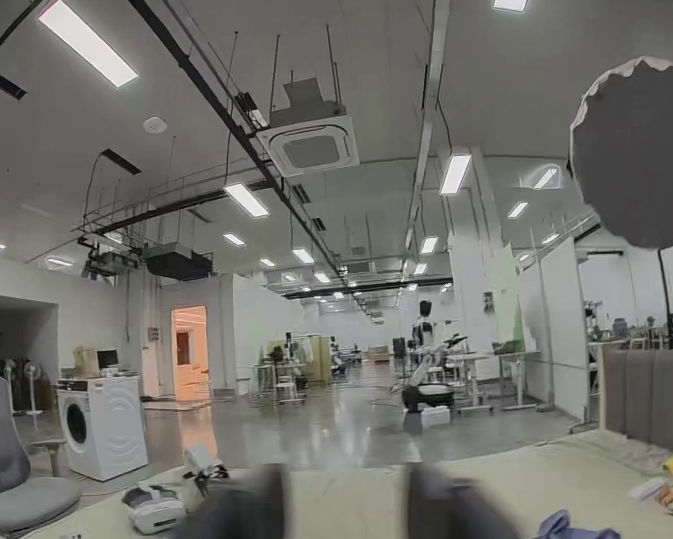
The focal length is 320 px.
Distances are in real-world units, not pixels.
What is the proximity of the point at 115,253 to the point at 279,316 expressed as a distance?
443.4cm

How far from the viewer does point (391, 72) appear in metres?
4.71

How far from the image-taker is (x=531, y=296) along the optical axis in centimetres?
369.5

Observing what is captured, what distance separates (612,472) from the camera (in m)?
0.60

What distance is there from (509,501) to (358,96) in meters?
5.92

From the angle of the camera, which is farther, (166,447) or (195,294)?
(195,294)

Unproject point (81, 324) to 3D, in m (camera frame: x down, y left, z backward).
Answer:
(1.002, 5.981, -5.930)

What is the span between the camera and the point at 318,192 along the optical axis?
8151 mm

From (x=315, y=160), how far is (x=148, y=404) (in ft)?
20.44

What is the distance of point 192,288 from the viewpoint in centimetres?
755.5

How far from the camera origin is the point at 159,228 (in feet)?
24.54

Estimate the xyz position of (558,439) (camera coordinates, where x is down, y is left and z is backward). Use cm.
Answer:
(67.8, -95.4, -100.8)

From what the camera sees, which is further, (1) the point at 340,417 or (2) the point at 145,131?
(2) the point at 145,131

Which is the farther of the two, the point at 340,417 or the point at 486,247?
the point at 486,247

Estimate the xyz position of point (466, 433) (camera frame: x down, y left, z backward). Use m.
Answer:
(1.639, -1.345, -2.800)

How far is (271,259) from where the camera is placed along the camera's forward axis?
847.9 centimetres

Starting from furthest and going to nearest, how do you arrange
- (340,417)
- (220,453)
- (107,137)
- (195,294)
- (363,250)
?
(363,250)
(195,294)
(107,137)
(340,417)
(220,453)

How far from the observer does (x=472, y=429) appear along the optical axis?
2.90m

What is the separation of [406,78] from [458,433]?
17.388 feet

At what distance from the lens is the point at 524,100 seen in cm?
488.5

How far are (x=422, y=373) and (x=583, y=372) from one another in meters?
2.26

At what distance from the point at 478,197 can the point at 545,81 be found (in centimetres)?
291.4

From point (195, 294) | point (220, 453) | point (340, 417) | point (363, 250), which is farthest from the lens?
point (363, 250)
